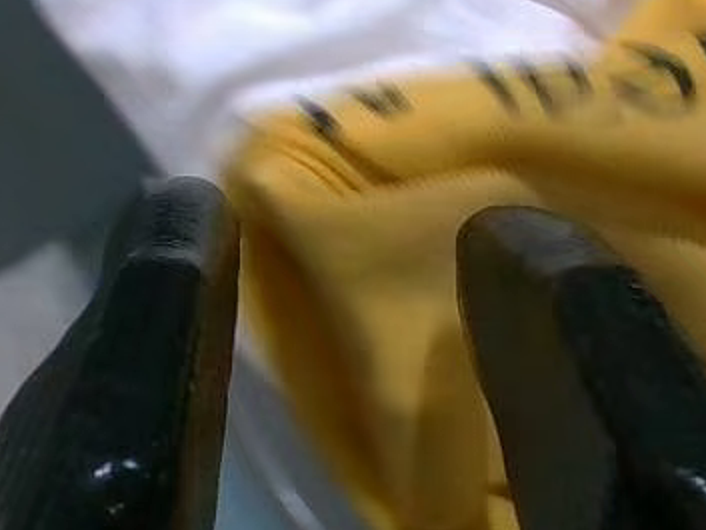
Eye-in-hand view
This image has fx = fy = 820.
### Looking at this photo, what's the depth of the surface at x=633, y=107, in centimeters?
~12.8 centimetres

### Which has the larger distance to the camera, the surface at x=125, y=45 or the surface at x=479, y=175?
the surface at x=125, y=45

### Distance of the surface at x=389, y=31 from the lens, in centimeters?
~18.9 centimetres

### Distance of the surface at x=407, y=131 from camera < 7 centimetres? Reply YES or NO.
NO

